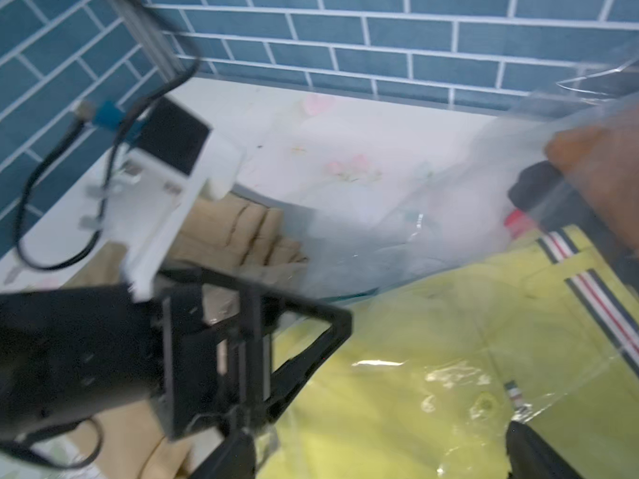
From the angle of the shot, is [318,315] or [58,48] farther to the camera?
[58,48]

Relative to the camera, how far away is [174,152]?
0.17 metres

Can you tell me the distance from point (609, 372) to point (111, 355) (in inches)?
10.84

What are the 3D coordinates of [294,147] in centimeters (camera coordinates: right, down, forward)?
(-3.2, -12.2, 47.7)

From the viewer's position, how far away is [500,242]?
311 millimetres

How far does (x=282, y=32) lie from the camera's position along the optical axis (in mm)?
533

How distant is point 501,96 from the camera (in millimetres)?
422

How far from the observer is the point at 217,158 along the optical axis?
182mm

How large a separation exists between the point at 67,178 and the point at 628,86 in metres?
0.82

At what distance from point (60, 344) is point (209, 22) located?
0.59m

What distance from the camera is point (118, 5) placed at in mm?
614

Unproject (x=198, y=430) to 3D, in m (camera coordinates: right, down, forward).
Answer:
(-0.052, 0.079, 0.148)

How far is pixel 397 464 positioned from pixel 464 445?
0.05 meters

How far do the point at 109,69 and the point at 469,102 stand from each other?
1.985 ft

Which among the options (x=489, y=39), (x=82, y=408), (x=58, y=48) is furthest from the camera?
(x=58, y=48)

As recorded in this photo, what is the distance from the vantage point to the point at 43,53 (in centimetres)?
55.6

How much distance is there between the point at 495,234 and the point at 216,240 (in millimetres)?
301

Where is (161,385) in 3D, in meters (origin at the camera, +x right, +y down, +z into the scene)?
(-0.070, 0.063, 0.155)

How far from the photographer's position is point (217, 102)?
0.59 metres

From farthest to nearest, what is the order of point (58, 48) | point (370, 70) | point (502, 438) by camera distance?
point (58, 48), point (370, 70), point (502, 438)

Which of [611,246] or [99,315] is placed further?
[611,246]

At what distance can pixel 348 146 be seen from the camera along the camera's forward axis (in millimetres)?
450

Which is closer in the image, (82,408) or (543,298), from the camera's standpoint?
(82,408)
